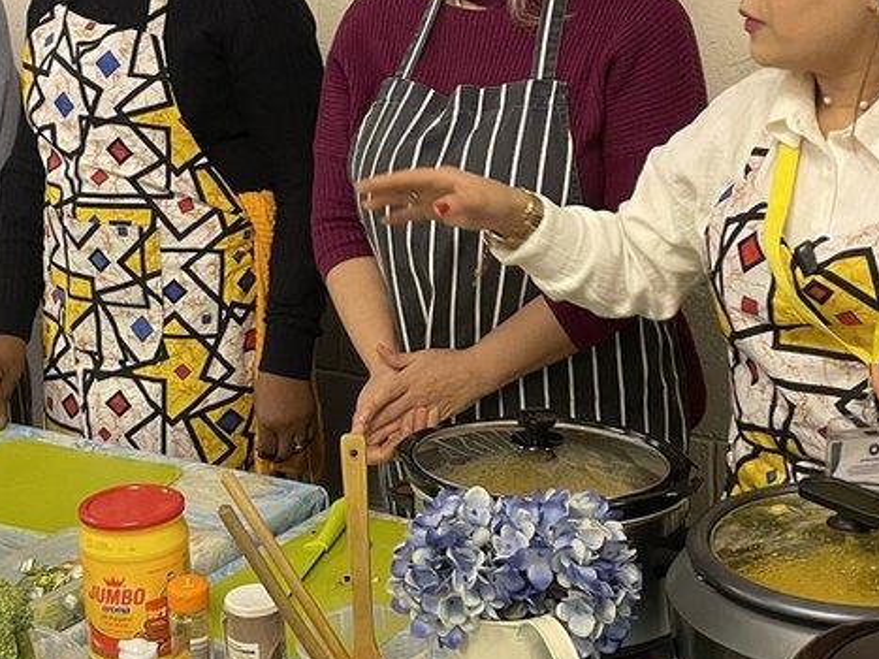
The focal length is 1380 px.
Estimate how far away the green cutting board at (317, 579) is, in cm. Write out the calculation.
Edge pixels: (212, 591), (406, 622)
True span ≈ 19.6 cm
Span in pixels = √((406 − 212)² + (622 − 591)²) = 196 px
Depth = focal length × true span ÷ span in pixels = 1380 × 19.6 ÷ 196 = 138.0 cm
